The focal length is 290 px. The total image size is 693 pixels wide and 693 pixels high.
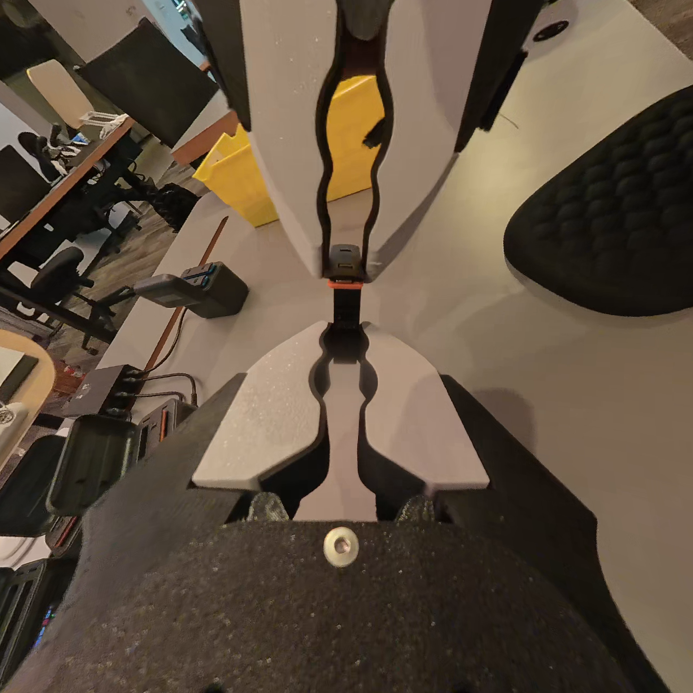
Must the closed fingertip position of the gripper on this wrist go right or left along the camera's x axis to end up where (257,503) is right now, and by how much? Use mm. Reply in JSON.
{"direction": "left", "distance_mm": 17}

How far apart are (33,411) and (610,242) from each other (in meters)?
0.488

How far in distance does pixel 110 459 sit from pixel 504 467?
0.289m

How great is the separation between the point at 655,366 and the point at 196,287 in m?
0.370

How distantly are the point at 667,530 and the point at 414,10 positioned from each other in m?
0.208

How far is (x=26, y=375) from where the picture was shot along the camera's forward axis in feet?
0.923

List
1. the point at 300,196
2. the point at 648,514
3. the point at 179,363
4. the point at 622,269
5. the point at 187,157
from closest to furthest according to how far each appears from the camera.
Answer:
the point at 300,196, the point at 648,514, the point at 622,269, the point at 179,363, the point at 187,157

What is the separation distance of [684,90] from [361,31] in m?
0.255

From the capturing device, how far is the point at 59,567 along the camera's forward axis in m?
0.226

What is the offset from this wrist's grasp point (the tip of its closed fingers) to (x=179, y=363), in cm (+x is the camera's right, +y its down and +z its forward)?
(-21.3, 3.1, 22.8)

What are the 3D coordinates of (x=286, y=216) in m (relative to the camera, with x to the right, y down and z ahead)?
(-0.023, -0.049, 0.109)

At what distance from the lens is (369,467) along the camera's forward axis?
0.072 metres

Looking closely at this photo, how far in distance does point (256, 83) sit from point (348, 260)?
6.1 cm

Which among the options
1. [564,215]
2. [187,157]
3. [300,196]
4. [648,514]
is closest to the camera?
[300,196]

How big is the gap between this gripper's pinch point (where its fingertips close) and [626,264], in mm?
167

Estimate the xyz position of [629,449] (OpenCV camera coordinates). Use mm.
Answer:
(136, 50, 140)

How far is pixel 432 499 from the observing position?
0.062 meters

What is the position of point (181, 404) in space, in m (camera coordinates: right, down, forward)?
(-0.142, 0.050, 0.250)

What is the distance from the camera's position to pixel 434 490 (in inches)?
2.45

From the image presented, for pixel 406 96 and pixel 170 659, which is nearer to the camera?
pixel 170 659

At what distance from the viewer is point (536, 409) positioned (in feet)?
0.545

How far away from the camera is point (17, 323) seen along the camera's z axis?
123.19 inches

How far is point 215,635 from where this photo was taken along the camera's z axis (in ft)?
0.131

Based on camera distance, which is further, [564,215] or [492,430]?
[564,215]

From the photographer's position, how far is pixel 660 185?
177 mm

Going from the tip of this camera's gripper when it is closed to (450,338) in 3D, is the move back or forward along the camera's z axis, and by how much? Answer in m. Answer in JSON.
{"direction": "forward", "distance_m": 0.069}

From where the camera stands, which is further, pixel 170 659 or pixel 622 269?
pixel 622 269
